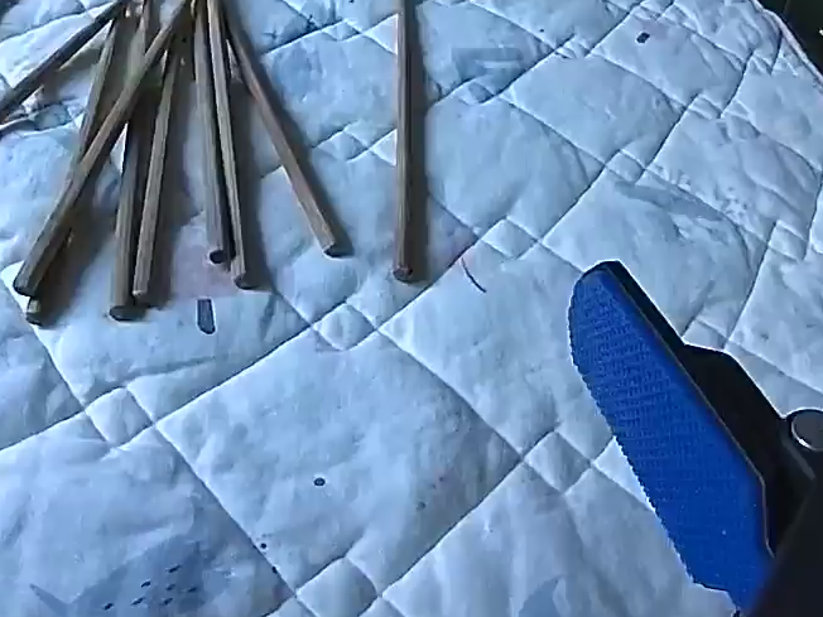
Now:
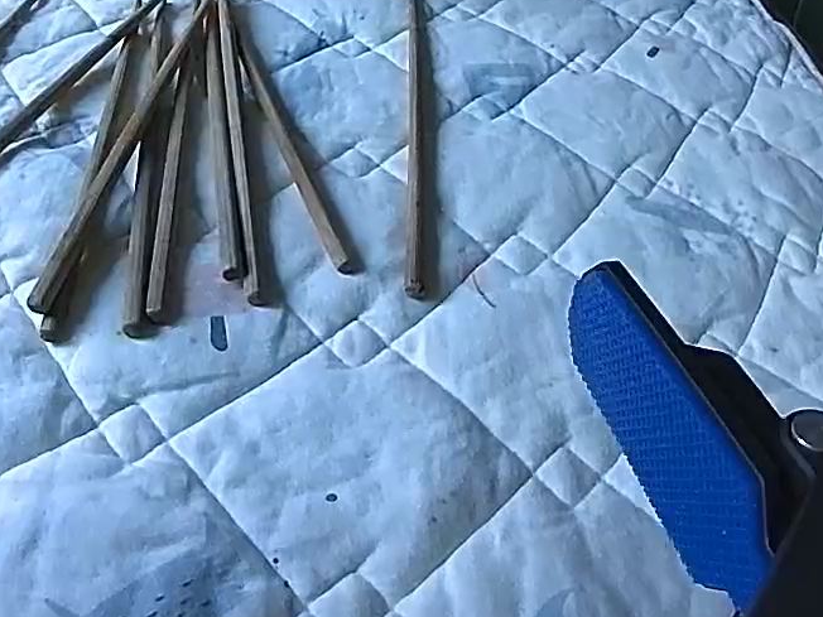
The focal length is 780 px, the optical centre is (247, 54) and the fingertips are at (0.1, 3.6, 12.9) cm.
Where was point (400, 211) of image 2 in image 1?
[389, 194]
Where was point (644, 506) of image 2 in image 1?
[637, 495]
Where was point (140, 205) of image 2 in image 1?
[127, 187]
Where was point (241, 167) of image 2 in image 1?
[229, 149]
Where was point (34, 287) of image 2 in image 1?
[21, 269]
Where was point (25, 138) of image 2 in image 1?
[12, 119]
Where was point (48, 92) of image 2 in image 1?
[35, 74]
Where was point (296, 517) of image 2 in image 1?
[284, 502]
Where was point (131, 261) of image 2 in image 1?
[118, 243]
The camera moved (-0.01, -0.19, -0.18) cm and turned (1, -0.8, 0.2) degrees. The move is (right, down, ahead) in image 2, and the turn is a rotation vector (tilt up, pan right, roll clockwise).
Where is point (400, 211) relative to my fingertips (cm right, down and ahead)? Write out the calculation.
Match in image 1: (389, 194)
Lens distortion: small
Without the rotation = (389, 194) rotated by (-1, 0.8, -0.2) degrees = (401, 208)
Shift in y = 208 - 211 = -3 px, too small to triangulate
Estimated depth ≈ 28.6 cm
Right of the camera ≈ 5.8 cm
Down from the camera ≈ 5.9 cm
From the fingertips = (right, down, depth) - fingertips = (5.8, 5.9, 28.6) - (0.1, 3.6, 12.9) = (5.7, 2.3, 15.7) cm
Would the fingertips close on that exact spot? no
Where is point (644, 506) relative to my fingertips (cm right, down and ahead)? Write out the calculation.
Match in image 1: (637, 495)
Lens distortion: too large to triangulate
Estimated depth ≈ 17.0 cm
Right of the camera ≈ 11.1 cm
Down from the camera ≈ 12.6 cm
From the fingertips = (right, down, depth) - fingertips = (11.1, 12.6, 17.0) - (0.1, 3.6, 12.9) = (11.0, 9.0, 4.1) cm
Would the fingertips close on that exact spot? no
